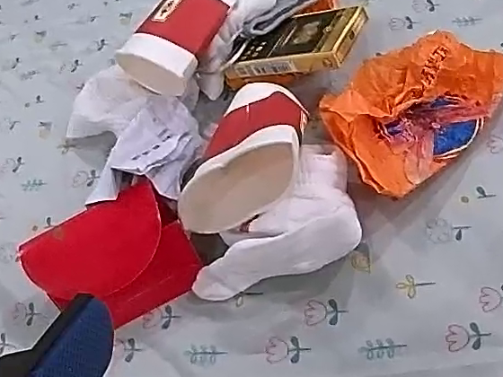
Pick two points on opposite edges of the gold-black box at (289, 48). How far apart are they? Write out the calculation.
Physical span ≈ 10.1 cm
Edge pixels: (225, 68), (364, 26)
Apparent span = sqrt((364 - 225)^2 + (68 - 26)^2) = 145 px
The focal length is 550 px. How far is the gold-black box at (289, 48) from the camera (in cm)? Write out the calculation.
Depth = focal length * physical span / apparent span = 550 * 10.1 / 145 = 38.3 cm
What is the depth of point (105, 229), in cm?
28.1
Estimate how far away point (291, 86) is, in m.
0.404
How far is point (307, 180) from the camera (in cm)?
31.3
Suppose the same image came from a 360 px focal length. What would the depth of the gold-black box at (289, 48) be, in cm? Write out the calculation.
Depth = focal length * physical span / apparent span = 360 * 10.1 / 145 = 25.1 cm
